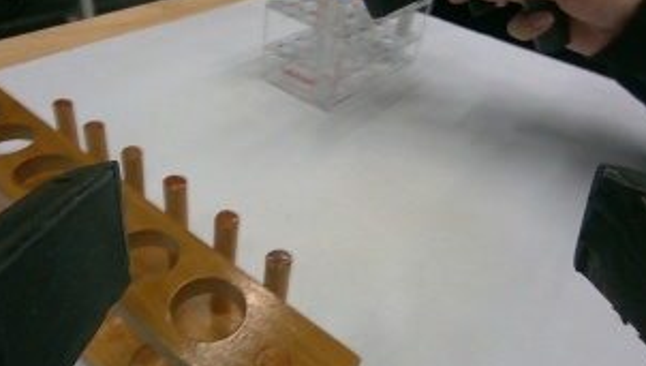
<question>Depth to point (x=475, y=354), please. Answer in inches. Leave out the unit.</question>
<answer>9.5</answer>
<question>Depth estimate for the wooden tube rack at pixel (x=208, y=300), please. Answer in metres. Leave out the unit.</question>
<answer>0.158</answer>
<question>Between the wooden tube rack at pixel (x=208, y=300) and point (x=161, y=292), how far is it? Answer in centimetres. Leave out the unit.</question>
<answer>2.0</answer>
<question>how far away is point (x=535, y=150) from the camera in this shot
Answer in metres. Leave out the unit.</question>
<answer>0.394</answer>
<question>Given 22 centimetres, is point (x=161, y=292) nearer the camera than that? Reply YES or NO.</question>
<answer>YES</answer>
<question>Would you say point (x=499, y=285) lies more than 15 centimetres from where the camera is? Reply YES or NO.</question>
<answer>YES</answer>
